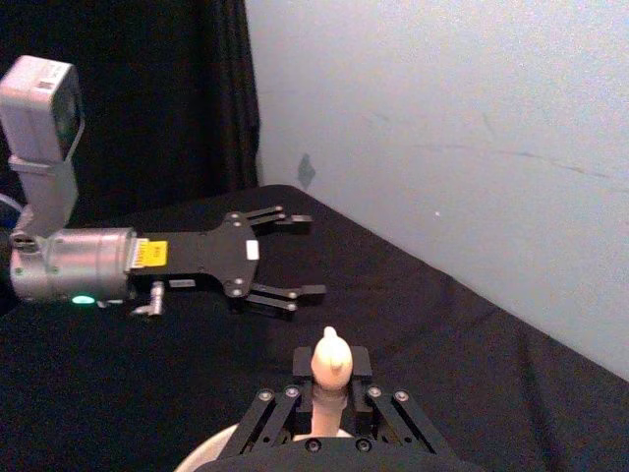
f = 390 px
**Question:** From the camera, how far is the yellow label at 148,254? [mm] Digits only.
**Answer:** 297

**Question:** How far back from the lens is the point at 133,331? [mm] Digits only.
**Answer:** 427

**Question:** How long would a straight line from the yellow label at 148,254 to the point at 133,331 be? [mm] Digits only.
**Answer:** 175

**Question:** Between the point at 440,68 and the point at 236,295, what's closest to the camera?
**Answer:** point at 236,295

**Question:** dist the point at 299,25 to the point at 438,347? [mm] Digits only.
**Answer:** 566

